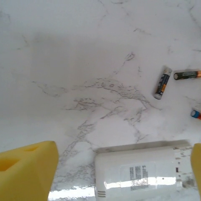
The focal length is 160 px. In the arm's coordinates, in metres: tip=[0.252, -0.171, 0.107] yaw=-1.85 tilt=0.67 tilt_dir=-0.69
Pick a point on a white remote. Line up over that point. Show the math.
White remote: at (136, 171)
Going straight down, the gripper lands at: (99, 132)
Error right in the picture ≈ 0.039 m
Error up in the picture ≈ -0.042 m
Picture right, in the arm's axes = (cos(yaw), sin(yaw)) = (cos(-1.85), sin(-1.85)) = (-0.276, -0.961)
Picture up, in the arm's axes = (-sin(yaw), cos(yaw)) = (0.961, -0.276)
Move = error right × picture right + error up × picture up = 0.039 × (-0.276, -0.961) + (-0.042) × (0.961, -0.276) = (-0.051, -0.026) m
New position = tip + move = (0.252, -0.171) + (-0.051, -0.026) = (0.201, -0.197) m
Length of the move = √((-0.051)² + (-0.026)²) = 0.057 m
Lined up already (within 0.02 m)? 0.057 ≥ 0.02, so no
